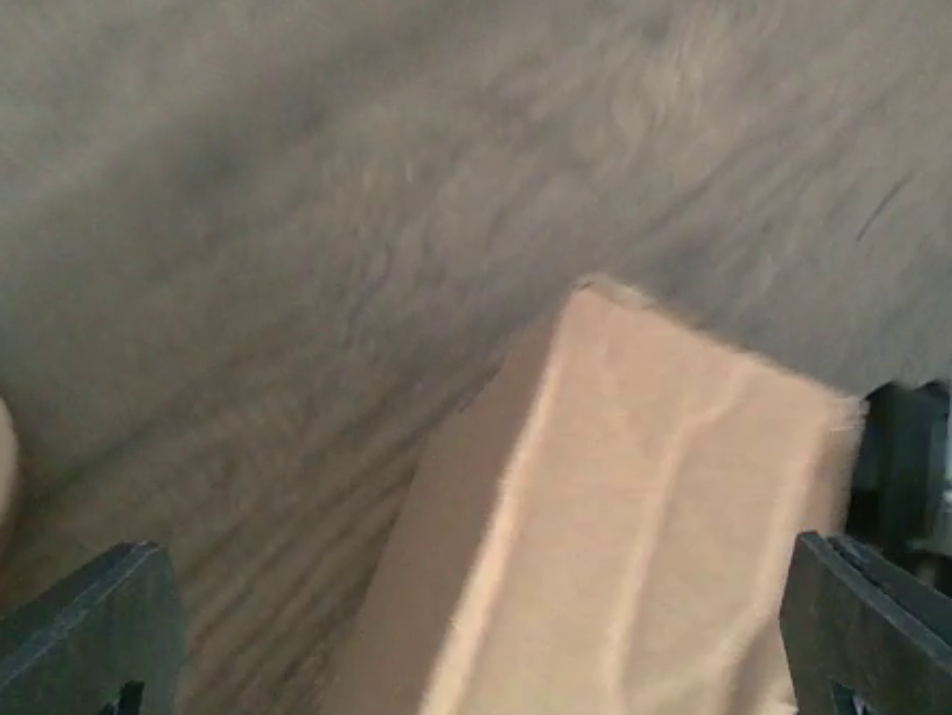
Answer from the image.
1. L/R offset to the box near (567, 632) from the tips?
1.4 cm to the right
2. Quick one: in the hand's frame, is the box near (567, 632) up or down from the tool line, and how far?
4.1 cm down
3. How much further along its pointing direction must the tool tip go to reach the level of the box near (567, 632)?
3.2 cm
